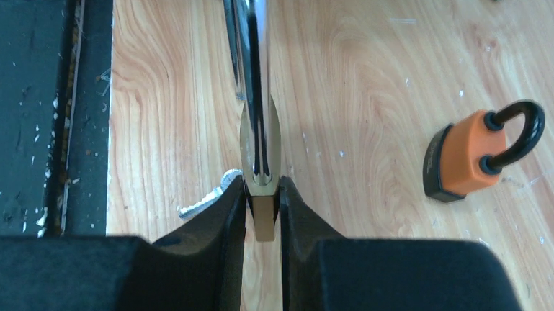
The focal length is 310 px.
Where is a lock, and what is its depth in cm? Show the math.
Location: (467, 156)
Endpoints: (423, 178), (545, 118)
Size in pixels = sqrt((545 - 423)**2 + (178 - 118)**2) = 136 px
Physical size ~ 7.1 cm
Depth = focal length * physical size / size in pixels = 310 * 7.1 / 136 = 16.2 cm
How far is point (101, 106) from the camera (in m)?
0.210
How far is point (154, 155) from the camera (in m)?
0.183
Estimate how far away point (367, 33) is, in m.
0.230
